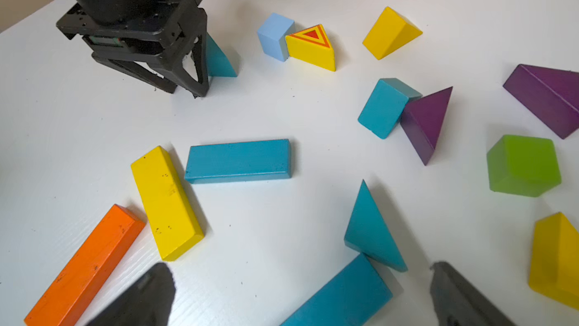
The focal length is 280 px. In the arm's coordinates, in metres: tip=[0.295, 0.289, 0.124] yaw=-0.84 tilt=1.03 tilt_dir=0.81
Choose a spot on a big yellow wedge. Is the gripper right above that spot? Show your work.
Big yellow wedge: pixel (577, 278)
Spot straight below the gripper: (320, 295)
Offset right in the picture ≈ 0.143 m
Offset up in the picture ≈ 0.007 m
Picture right, in the arm's axes = (cos(yaw), sin(yaw)) = (cos(-0.84), sin(-0.84)) = (0.667, -0.745)
Picture up, in the arm's axes = (-sin(yaw), cos(yaw)) = (0.745, 0.667)
Move = offset right · picture right + offset up · picture up = 0.143 · (0.667, -0.745) + 0.007 · (0.745, 0.667) = (0.101, -0.102) m
New position = tip + move = (0.295, 0.289) + (0.101, -0.102) = (0.396, 0.187) m
Distance to move = √(0.101² + (-0.102)²) = 0.144 m
Lined up (within 0.02 m)? 0.144 ≥ 0.02, so no
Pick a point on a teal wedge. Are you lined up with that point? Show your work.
Teal wedge: pixel (220, 61)
Spot straight below the gripper: (320, 295)
Offset right in the picture ≈ -0.095 m
Offset up in the picture ≈ 0.197 m
Picture right, in the arm's axes = (cos(yaw), sin(yaw)) = (cos(-0.84), sin(-0.84)) = (0.667, -0.745)
Picture up, in the arm's axes = (-sin(yaw), cos(yaw)) = (0.745, 0.667)
Move = offset right · picture right + offset up · picture up = -0.095 · (0.667, -0.745) + 0.197 · (0.745, 0.667) = (0.083, 0.202) m
New position = tip + move = (0.295, 0.289) + (0.083, 0.202) = (0.378, 0.491) m
Distance to move = √(0.083² + 0.202²) = 0.218 m
Lined up (within 0.02 m)? 0.218 ≥ 0.02, so no
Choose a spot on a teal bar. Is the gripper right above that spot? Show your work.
Teal bar: pixel (238, 160)
Spot straight below the gripper: (320, 295)
Offset right in the picture ≈ -0.067 m
Offset up in the picture ≈ 0.093 m
Picture right, in the arm's axes = (cos(yaw), sin(yaw)) = (cos(-0.84), sin(-0.84)) = (0.667, -0.745)
Picture up, in the arm's axes = (-sin(yaw), cos(yaw)) = (0.745, 0.667)
Move = offset right · picture right + offset up · picture up = -0.067 · (0.667, -0.745) + 0.093 · (0.745, 0.667) = (0.025, 0.112) m
New position = tip + move = (0.295, 0.289) + (0.025, 0.112) = (0.320, 0.401) m
Distance to move = √(0.025² + 0.112²) = 0.115 m
Lined up (within 0.02 m)? 0.115 ≥ 0.02, so no
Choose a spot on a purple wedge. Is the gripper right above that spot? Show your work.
Purple wedge: pixel (426, 121)
Spot straight below the gripper: (320, 295)
Offset right in the picture ≈ 0.086 m
Offset up in the picture ≈ 0.106 m
Picture right, in the arm's axes = (cos(yaw), sin(yaw)) = (cos(-0.84), sin(-0.84)) = (0.667, -0.745)
Picture up, in the arm's axes = (-sin(yaw), cos(yaw)) = (0.745, 0.667)
Move = offset right · picture right + offset up · picture up = 0.086 · (0.667, -0.745) + 0.106 · (0.745, 0.667) = (0.136, 0.007) m
New position = tip + move = (0.295, 0.289) + (0.136, 0.007) = (0.431, 0.296) m
Distance to move = √(0.136² + 0.007²) = 0.136 m
Lined up (within 0.02 m)? 0.136 ≥ 0.02, so no
